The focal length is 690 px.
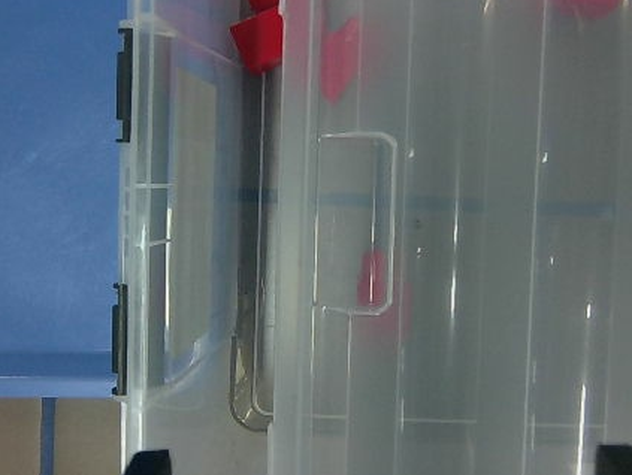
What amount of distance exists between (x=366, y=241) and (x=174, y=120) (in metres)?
0.188

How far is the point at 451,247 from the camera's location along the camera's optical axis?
1.595 feet

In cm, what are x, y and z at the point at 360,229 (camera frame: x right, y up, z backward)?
(3.1, 0.6, -48.7)

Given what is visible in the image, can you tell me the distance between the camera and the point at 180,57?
350 millimetres

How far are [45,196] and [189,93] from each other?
18.2 centimetres

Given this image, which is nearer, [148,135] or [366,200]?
[148,135]

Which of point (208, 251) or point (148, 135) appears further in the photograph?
point (208, 251)

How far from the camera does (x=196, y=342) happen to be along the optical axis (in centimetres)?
40.7

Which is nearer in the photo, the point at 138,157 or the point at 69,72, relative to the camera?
the point at 138,157

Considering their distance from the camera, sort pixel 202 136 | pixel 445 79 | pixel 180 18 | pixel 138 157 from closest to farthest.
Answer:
pixel 138 157
pixel 180 18
pixel 202 136
pixel 445 79

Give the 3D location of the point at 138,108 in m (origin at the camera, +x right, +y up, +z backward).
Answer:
(-0.081, 0.059, -0.316)

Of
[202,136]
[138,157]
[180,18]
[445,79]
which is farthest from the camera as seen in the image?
[445,79]

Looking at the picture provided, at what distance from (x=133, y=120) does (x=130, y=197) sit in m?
0.036

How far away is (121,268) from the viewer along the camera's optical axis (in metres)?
0.326

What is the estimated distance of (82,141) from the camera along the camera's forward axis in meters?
0.487

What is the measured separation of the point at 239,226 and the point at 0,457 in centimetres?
24.5

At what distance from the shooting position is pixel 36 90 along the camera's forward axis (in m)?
0.485

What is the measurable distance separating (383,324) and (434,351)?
4.1 centimetres

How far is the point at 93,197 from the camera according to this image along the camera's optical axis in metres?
0.491

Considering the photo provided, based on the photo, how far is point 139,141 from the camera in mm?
317

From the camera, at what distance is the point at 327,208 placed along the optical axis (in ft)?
1.594

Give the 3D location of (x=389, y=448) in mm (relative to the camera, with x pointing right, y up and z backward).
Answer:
(52, -151, -501)

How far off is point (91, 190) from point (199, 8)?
173 millimetres
